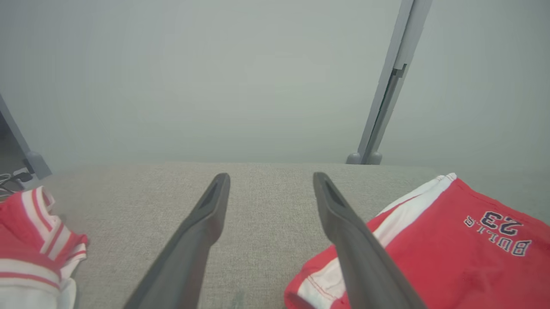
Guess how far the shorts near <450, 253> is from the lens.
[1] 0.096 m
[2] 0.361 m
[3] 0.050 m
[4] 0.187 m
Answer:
4
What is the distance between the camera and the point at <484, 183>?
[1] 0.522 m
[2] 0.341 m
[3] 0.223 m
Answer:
2
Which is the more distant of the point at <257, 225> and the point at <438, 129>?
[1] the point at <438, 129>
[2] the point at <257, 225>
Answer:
1
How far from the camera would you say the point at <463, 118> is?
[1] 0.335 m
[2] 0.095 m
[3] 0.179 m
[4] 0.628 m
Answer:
4
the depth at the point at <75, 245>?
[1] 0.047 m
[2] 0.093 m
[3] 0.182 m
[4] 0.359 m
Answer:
3
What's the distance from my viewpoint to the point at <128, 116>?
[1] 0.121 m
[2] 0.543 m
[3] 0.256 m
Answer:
2
